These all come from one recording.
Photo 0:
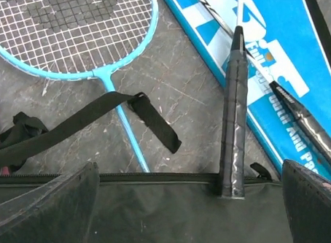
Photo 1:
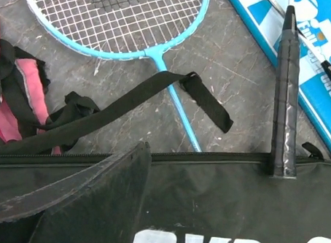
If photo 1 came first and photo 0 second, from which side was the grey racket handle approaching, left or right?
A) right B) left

A

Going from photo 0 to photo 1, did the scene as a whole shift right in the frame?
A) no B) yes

B

